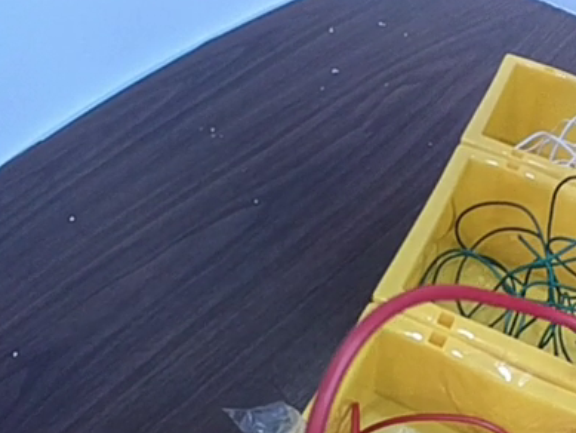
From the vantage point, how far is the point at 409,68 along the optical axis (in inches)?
18.45

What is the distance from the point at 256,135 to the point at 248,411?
9.35 inches

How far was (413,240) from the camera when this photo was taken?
0.234m

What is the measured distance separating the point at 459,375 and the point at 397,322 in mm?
36

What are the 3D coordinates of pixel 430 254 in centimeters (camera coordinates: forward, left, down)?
(25.9, -7.6, 2.0)

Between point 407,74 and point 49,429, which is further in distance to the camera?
point 407,74

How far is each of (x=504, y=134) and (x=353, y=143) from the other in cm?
12.5

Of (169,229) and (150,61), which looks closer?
(169,229)

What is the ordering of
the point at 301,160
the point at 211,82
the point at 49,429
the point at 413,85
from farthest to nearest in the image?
1. the point at 211,82
2. the point at 413,85
3. the point at 301,160
4. the point at 49,429

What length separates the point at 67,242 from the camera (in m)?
0.368

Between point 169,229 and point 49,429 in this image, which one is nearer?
point 49,429

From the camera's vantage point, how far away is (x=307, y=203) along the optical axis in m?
0.365

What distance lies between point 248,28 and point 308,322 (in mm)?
389

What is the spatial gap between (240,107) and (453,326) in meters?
0.314

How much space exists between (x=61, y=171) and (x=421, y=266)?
13.34 inches

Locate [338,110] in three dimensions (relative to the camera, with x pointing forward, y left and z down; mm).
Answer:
(434, -44, -94)

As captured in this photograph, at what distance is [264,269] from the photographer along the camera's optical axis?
0.331m

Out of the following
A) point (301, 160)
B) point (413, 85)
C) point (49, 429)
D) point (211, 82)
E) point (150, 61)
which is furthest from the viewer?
point (150, 61)

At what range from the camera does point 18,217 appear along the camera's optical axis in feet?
1.300

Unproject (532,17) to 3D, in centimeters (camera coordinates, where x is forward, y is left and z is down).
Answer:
(53.2, -29.7, -25.0)

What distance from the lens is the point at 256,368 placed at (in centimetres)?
28.4

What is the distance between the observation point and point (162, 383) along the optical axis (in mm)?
283

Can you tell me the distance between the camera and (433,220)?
0.243 m
